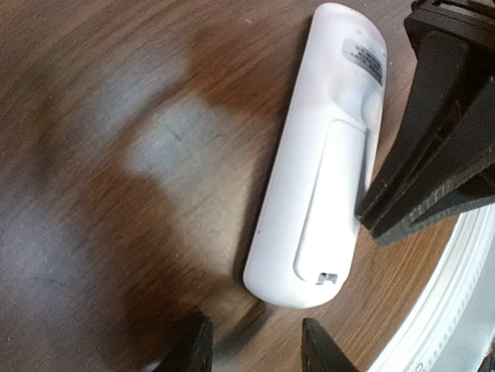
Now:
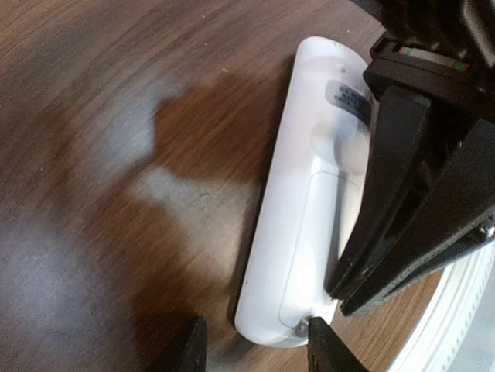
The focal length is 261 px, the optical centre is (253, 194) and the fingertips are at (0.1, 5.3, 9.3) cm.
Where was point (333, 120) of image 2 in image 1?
[350, 73]
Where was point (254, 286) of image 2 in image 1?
[267, 234]
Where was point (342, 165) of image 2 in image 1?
[357, 116]
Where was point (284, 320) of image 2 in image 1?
[300, 273]
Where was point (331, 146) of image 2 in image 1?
[348, 96]
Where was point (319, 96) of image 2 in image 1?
[337, 50]
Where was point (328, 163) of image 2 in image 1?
[345, 113]
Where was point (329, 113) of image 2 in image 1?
[346, 66]
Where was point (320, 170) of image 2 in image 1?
[338, 118]
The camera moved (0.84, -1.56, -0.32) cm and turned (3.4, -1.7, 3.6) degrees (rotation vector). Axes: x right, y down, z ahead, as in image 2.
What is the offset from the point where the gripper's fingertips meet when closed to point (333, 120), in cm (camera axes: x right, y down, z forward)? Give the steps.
In image 1: (350, 73)
Lens distortion: too large to triangulate
Depth by eye ≈ 9.9 cm
Right of the camera ≈ 3.2 cm
Down from the camera ≈ -3.0 cm
Offset = (right, down, depth) − fingertips = (3.2, -3.0, 9.9) − (0.1, 5.3, 9.3) = (3.1, -8.3, 0.6) cm
Would the fingertips close on that exact spot? no
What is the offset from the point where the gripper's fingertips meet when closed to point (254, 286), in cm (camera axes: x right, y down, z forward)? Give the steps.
In image 1: (267, 234)
Lens distortion: too large to triangulate
Depth by eye ≈ 9.4 cm
Right of the camera ≈ 0.0 cm
Down from the camera ≈ 3.5 cm
Offset = (right, down, depth) − fingertips = (0.0, 3.5, 9.4) − (0.1, 5.3, 9.3) = (-0.1, -1.8, 0.1) cm
Would the fingertips close on that exact spot? maybe
